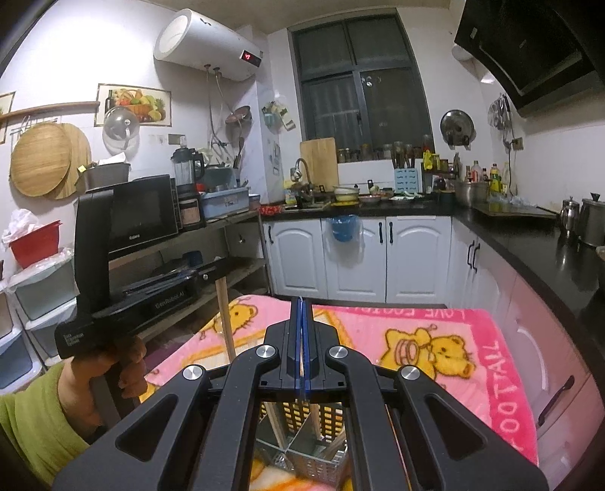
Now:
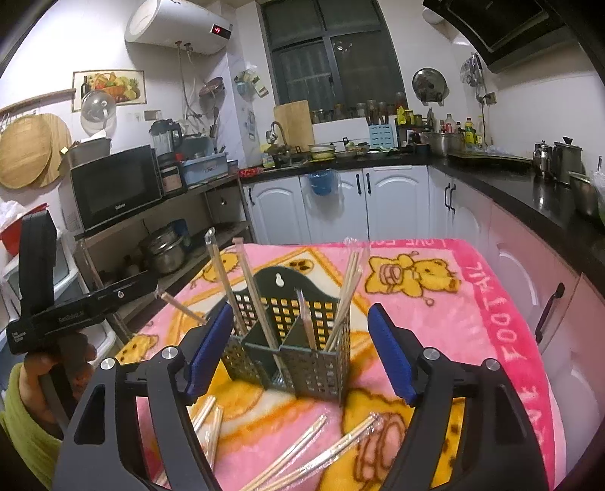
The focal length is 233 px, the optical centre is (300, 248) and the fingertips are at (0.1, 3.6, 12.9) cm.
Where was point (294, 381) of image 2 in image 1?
[295, 467]
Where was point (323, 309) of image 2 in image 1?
[333, 413]
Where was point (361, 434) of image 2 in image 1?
out of view
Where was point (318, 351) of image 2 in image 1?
[323, 460]
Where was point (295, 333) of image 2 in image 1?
[303, 432]
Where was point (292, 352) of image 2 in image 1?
[298, 455]
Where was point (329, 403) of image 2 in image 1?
[326, 485]
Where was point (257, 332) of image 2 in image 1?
[266, 428]
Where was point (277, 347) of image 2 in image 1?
[285, 447]
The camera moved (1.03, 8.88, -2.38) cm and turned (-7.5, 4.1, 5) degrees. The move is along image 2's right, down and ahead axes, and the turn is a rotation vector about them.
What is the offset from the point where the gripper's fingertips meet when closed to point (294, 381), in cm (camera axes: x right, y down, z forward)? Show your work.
In image 1: (295, 467)
Lens distortion: too large to triangulate
Estimated depth ≈ 25.3 cm
Right of the camera ≈ -0.7 cm
Down from the camera ≈ 16.4 cm
Offset = (right, down, depth) - fingertips = (-0.7, 16.4, 25.3) - (0.1, 3.6, 12.9) = (-0.8, 12.8, 12.4) cm
Would the fingertips close on that exact spot? no
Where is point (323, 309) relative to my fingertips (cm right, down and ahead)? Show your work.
In image 1: (333, 413)
Lens distortion: too large to triangulate
Estimated depth ≈ 27.7 cm
Right of the camera ≈ 2.9 cm
Down from the camera ≈ 7.5 cm
Offset = (right, down, depth) - fingertips = (2.9, 7.5, 27.7) - (0.1, 3.6, 12.9) = (2.8, 3.9, 14.8) cm
Would the fingertips close on that exact spot? no
